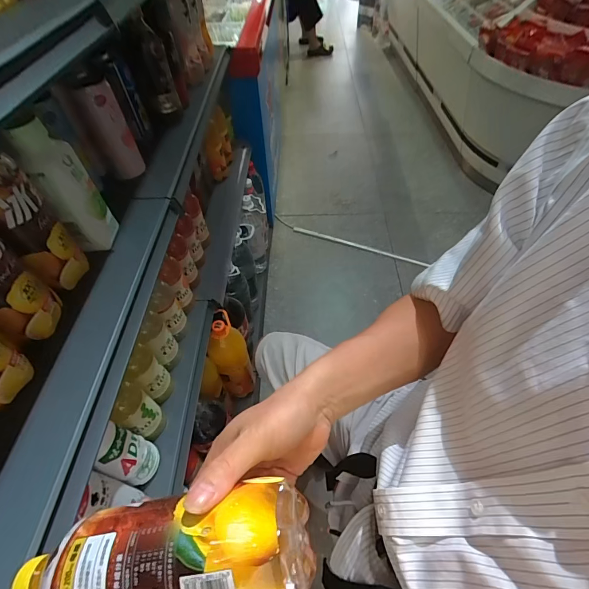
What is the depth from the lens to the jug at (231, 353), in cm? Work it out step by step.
Opposite edges: (214, 315), (253, 390)
True size across the view ≈ 21.7 cm
Size in pixels = √((253 − 214)² + (390 − 315)²) = 85 px
Focal length ≈ 340 px
Depth = focal length × true size ÷ size in pixels = 340 × 21.7 ÷ 85 = 86.8 cm
